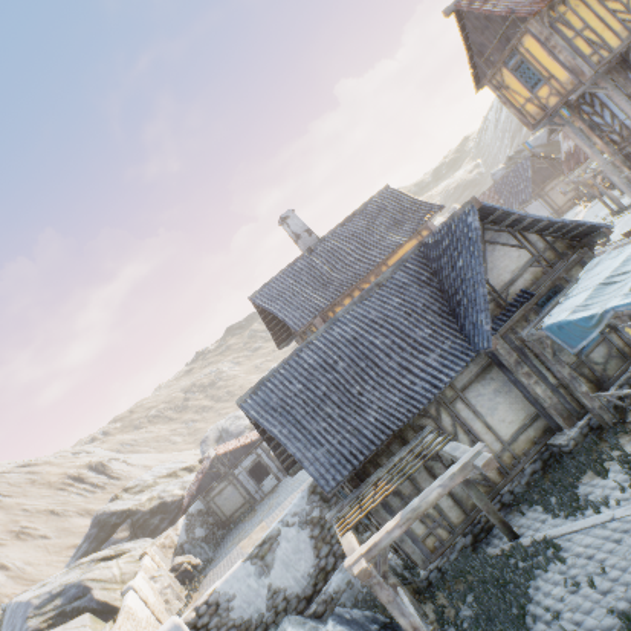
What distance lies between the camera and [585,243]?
14.8 meters

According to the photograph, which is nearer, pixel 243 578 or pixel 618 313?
pixel 618 313

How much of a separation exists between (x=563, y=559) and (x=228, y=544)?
78.9 feet

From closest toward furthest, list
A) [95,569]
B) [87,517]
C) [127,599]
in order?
[127,599] → [95,569] → [87,517]

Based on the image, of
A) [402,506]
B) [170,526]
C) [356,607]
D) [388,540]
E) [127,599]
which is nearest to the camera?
[388,540]

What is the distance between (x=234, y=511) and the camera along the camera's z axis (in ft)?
108

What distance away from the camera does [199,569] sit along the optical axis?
27.9 meters

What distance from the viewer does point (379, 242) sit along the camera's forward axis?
83.4 ft

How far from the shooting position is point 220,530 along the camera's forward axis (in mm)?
32351

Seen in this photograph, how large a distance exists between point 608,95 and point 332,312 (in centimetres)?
1348

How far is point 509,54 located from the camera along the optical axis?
21.4 meters

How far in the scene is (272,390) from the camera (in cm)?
1385

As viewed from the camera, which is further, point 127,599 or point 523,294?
point 127,599

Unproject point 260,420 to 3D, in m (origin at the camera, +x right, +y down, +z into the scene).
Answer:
(-1.58, 2.93, 13.26)

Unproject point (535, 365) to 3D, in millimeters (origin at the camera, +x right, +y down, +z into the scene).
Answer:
(5521, 1342, 13377)

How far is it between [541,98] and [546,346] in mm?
13626

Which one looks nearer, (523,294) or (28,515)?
(523,294)

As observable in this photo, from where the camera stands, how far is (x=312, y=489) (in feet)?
49.0

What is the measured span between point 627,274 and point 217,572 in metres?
23.9

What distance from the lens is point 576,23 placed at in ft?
64.6

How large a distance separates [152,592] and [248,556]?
13852mm

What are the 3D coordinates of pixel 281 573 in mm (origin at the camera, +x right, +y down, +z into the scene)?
(-1019, 7388, 13631)

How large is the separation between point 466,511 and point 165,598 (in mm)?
19153
